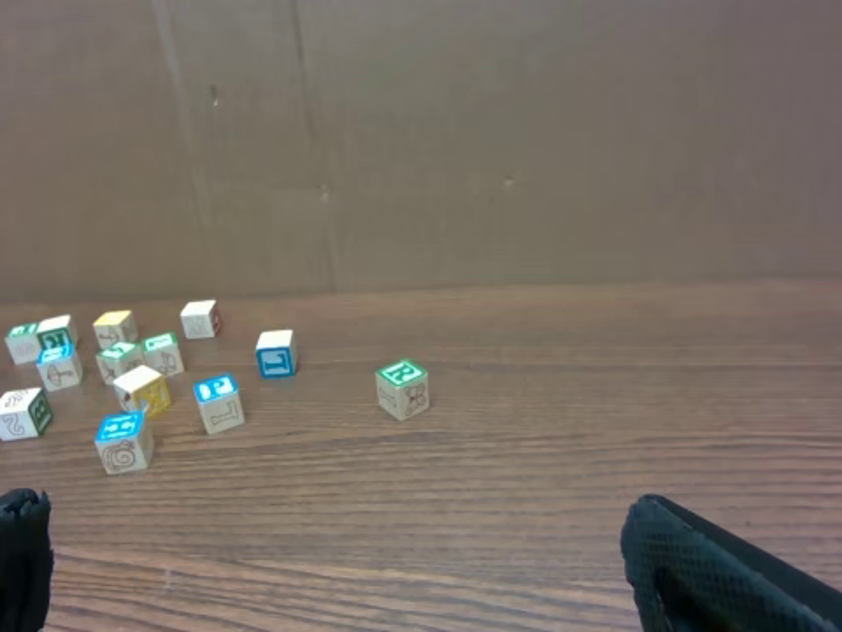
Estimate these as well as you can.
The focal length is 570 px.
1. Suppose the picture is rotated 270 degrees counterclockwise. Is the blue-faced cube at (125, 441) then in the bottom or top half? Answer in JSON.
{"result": "top"}
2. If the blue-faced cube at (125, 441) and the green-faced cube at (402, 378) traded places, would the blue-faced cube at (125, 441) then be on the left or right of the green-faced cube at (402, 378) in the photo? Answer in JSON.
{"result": "right"}
